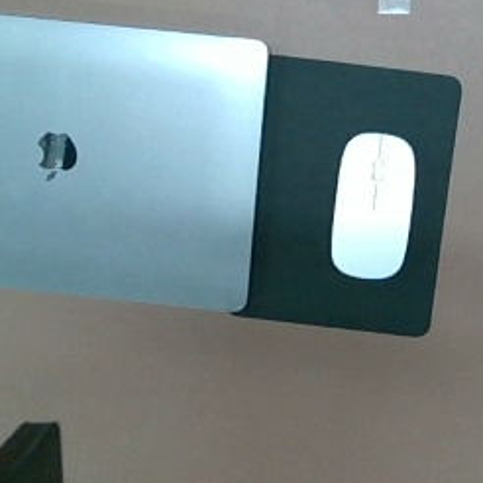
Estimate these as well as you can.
1. Swiping on a touchscreen showing this image from the laptop straight over to the mouse, would the swipe go right or left?
right
2. If crop_x is updated from the laptop's center x to the mouse's center x, does the crop move toward the left or right?
right
